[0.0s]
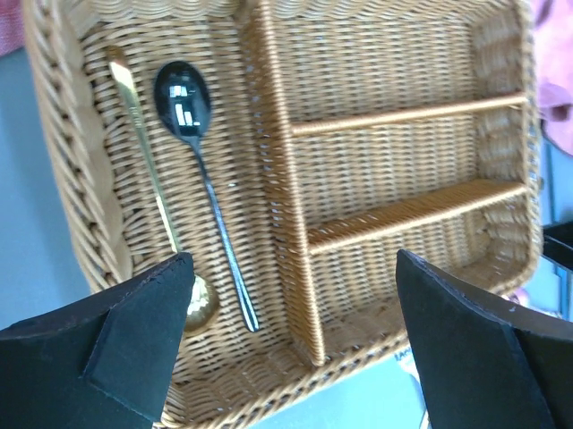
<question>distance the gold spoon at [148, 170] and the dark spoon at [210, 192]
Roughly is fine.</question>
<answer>About 5 cm apart.</answer>
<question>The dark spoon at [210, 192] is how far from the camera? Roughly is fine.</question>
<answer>The depth is 26 cm.</answer>
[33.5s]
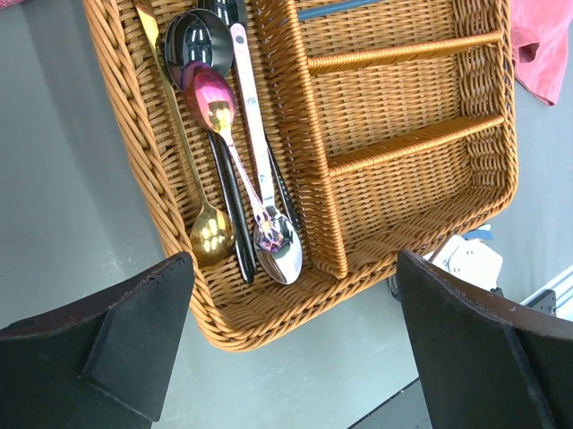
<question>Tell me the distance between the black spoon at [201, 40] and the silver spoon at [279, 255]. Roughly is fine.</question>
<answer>17 cm or so.</answer>
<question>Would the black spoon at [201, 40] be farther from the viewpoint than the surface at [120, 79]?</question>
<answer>Yep.</answer>
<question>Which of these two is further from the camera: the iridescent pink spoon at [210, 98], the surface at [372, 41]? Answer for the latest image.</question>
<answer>The surface at [372, 41].</answer>
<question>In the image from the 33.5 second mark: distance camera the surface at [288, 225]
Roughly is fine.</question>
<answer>The surface at [288, 225] sits about 30 cm away.</answer>
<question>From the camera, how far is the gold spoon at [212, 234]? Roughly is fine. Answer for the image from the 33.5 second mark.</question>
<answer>27 cm, roughly.</answer>
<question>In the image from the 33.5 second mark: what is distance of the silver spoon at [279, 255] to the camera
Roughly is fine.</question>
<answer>Close to 29 cm.</answer>
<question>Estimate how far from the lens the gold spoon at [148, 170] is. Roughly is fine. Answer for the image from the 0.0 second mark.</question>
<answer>Somewhere near 24 cm.</answer>
